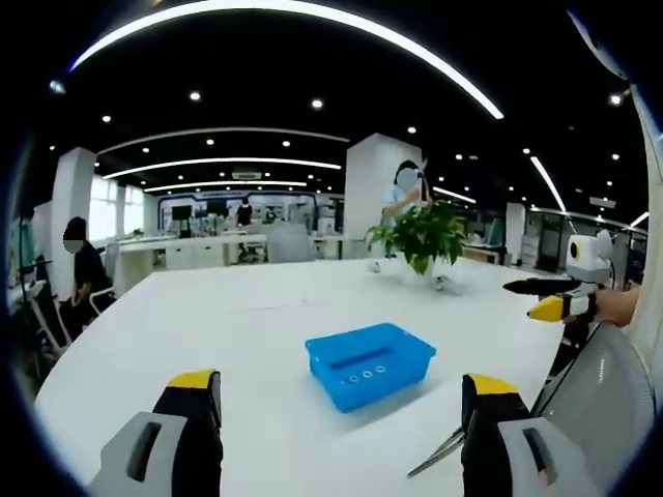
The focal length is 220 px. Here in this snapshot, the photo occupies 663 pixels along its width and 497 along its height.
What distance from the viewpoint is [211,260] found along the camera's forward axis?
7.456 feet

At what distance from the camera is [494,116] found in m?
1.81

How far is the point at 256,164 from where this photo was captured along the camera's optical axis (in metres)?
4.40

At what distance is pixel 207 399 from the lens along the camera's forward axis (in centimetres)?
6.4

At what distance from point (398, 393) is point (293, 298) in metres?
0.44

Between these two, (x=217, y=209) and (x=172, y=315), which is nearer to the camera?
(x=172, y=315)

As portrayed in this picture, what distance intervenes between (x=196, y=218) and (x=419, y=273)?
17.969 feet

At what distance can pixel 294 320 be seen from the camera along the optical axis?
496mm

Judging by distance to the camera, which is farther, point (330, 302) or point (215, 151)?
point (215, 151)

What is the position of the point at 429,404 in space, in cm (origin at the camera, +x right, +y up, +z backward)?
(11.7, -18.6, -24.3)

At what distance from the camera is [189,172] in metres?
4.07

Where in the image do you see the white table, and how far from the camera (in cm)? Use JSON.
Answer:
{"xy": [249, 331], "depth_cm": 42.2}

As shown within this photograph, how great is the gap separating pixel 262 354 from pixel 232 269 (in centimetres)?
74.2

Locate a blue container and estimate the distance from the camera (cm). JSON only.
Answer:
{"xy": [370, 362], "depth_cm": 34.0}

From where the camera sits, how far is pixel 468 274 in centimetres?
106.0

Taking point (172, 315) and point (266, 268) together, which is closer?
point (172, 315)

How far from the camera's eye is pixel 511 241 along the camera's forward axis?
438.0 cm

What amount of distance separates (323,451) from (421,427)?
0.12m

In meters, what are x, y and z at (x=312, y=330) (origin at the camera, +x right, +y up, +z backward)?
(-0.068, -0.132, -0.454)
